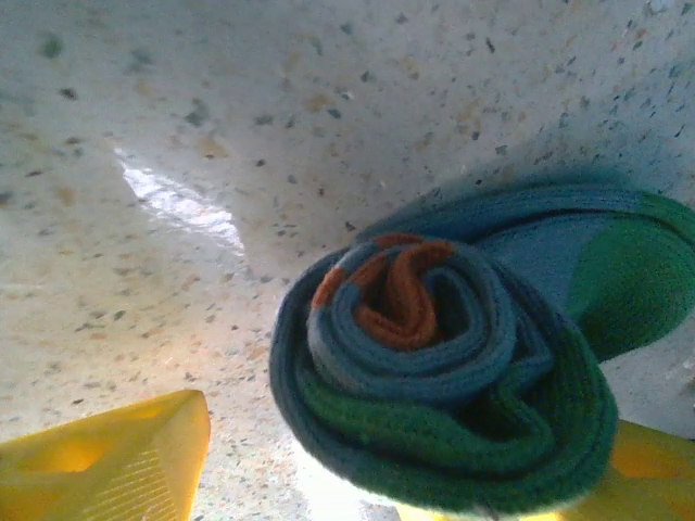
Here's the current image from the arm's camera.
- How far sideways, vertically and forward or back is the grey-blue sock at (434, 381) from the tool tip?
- Head 1.3cm right, 2.4cm up and 1.5cm back.
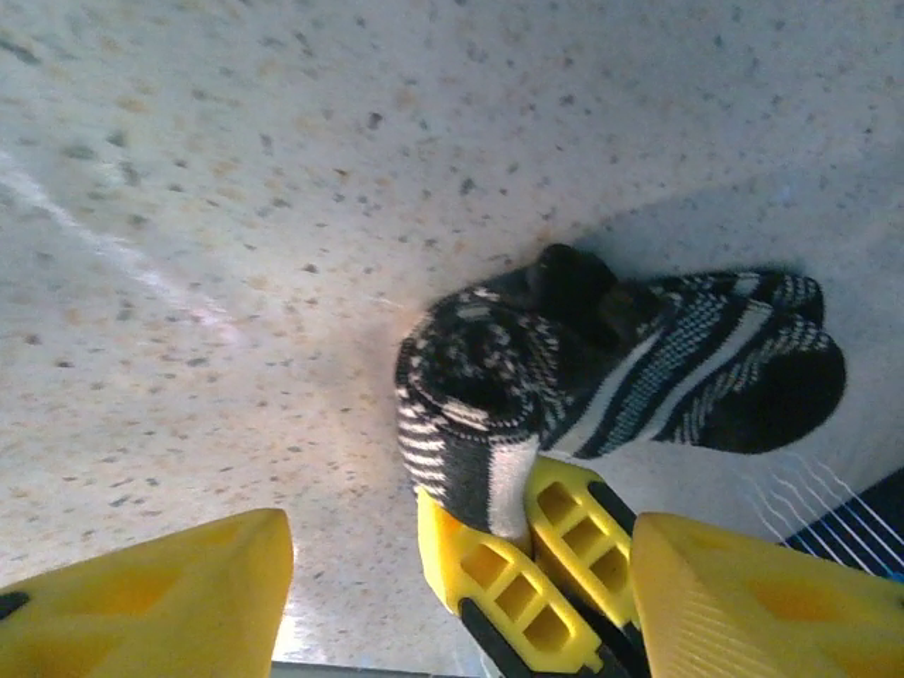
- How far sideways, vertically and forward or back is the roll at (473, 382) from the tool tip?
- Head 0.3cm right, 0.5cm up and 4.3cm forward.
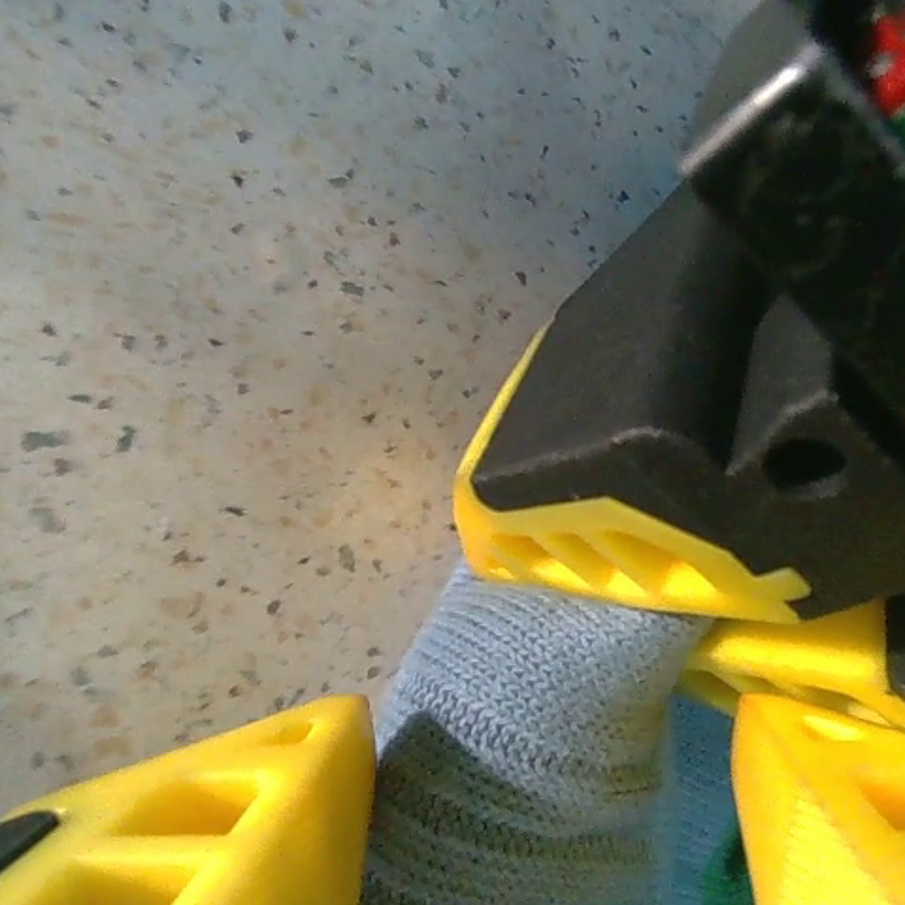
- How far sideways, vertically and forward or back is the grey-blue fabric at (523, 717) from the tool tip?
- Head 0.4cm left, 0.1cm up and 0.1cm forward.
